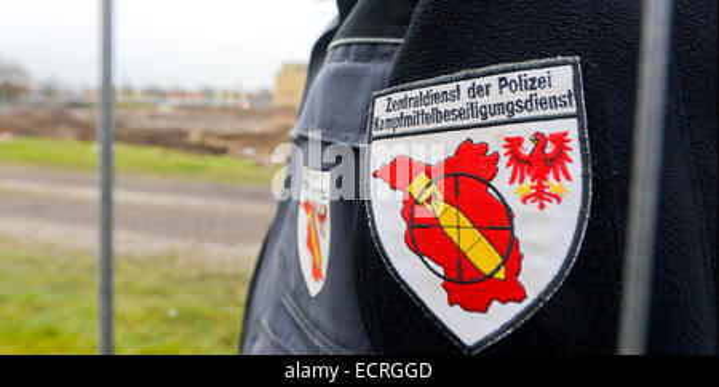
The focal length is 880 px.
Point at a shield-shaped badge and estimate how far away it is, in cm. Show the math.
Position in the image: (480, 192)
Opposite edges: (460, 346), (502, 67)
Span in the image = √((502 - 460)² + (346 - 67)²) = 282 px
True span ≈ 9.5 cm
Depth = focal length × true span / span in the image = 880 × 9.5 / 282 = 29.6 cm
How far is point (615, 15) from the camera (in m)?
0.280
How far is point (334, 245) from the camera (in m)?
0.359
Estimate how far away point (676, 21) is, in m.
0.280
